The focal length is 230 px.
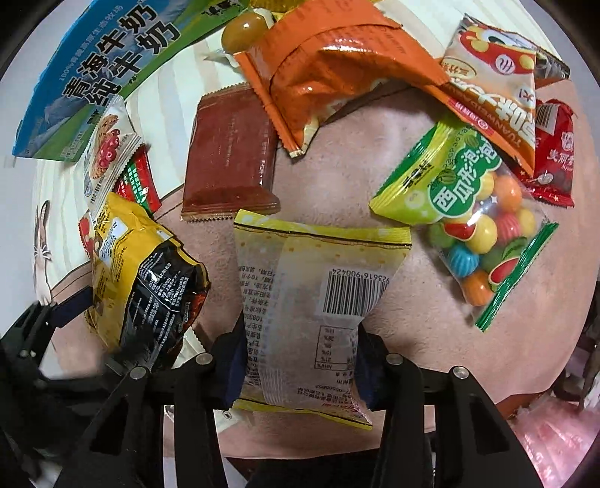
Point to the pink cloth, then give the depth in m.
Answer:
(337, 180), 0.109 m

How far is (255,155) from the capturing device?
124 millimetres

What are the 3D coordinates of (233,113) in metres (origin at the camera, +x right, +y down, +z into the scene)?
(-0.041, -0.092, 0.126)

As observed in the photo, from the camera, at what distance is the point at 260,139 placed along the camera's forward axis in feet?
0.40

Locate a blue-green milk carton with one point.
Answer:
(101, 67)

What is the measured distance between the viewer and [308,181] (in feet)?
0.38

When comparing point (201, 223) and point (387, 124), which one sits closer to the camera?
point (387, 124)

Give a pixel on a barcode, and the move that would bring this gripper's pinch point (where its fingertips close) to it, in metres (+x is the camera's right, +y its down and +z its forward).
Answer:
(351, 294), offset (0.019, -0.022, -0.045)

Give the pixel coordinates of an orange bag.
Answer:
[329, 67]

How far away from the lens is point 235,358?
2.98 inches

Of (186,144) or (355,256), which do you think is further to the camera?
(186,144)

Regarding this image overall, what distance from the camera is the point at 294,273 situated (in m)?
0.09

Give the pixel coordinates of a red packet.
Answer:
(554, 161)

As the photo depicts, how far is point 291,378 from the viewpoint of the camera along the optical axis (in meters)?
0.09

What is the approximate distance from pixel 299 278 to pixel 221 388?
4.9 centimetres

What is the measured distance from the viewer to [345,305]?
0.08m

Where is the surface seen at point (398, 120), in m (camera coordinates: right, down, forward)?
(0.052, -0.070, 0.097)

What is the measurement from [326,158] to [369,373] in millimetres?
98

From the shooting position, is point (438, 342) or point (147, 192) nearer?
point (438, 342)

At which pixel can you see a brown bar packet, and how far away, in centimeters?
[228,150], 12.9 centimeters

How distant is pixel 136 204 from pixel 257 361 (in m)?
0.16

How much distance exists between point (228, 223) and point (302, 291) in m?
0.08

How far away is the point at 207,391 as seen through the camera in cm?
5.9
